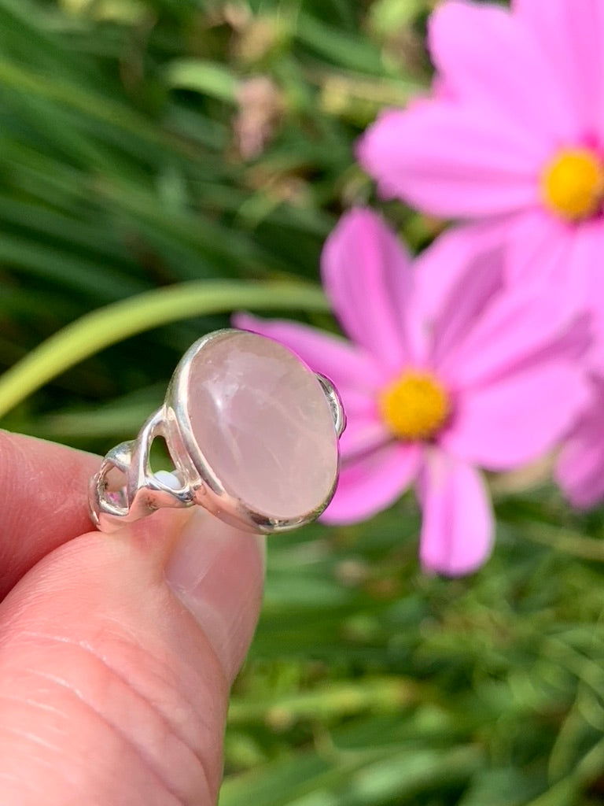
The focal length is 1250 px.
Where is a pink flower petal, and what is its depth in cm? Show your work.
Pixel: (454, 160)
Edges: (359, 144), (537, 173)
Size in pixels = sqrt((537 - 359)**2 + (173 - 144)**2) = 180 px
Physical size ~ 3.2 cm
Distance = focal length * physical size / size in pixels = 1250 * 3.2 / 180 = 22.2 cm
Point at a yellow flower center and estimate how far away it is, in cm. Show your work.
Pixel: (414, 405)
Edges: (382, 419), (446, 393)
Size in pixels = sqrt((446 - 382)**2 + (419 - 393)**2) = 69 px
Physical size ~ 1.3 cm
Distance = focal length * physical size / size in pixels = 1250 * 1.3 / 69 = 23.6 cm
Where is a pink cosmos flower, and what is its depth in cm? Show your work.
Pixel: (437, 380)
Edges: (376, 216), (485, 558)
Size in pixels = sqrt((485 - 376)**2 + (558 - 216)**2) = 359 px
Physical size ~ 6.5 cm
Distance = focal length * physical size / size in pixels = 1250 * 6.5 / 359 = 22.6 cm
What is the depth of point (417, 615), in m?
0.289
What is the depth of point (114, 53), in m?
0.304
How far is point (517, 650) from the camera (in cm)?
27.4
